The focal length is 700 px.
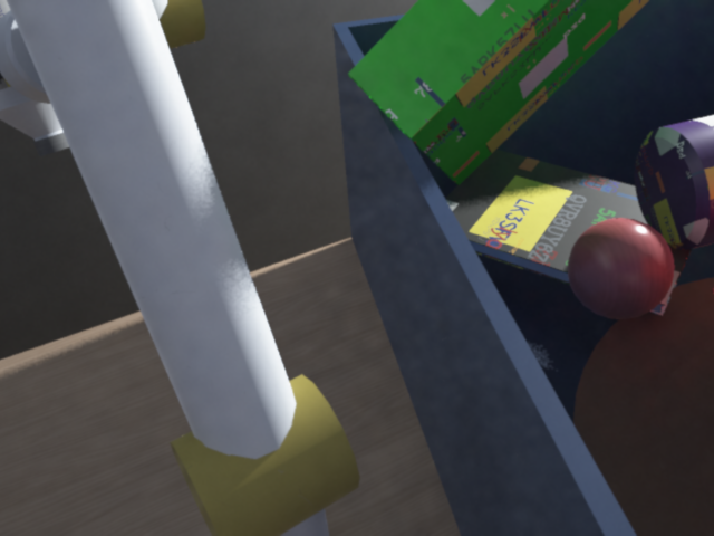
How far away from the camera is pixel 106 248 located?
99.9 centimetres

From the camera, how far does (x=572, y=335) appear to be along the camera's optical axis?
0.583m

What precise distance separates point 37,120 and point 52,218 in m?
0.379

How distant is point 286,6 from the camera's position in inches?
35.67

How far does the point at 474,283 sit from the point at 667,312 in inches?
8.95

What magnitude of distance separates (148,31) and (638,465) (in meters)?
0.373

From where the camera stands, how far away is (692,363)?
1.517 ft

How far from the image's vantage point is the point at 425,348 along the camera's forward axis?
0.454 m

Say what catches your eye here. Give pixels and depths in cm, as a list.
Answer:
- ball (620, 268): 42.0 cm

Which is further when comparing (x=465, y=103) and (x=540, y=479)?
(x=465, y=103)

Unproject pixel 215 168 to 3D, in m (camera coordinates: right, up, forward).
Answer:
(-0.199, 0.141, 1.000)

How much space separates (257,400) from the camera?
0.913ft

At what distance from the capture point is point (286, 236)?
1.127 m

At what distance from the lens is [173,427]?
1.788 feet

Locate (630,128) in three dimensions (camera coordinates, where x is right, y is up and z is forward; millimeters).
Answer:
(274, 139, 684)

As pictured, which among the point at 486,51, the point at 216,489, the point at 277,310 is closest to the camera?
the point at 216,489

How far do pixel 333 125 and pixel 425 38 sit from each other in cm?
63.1

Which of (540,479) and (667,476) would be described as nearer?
(540,479)
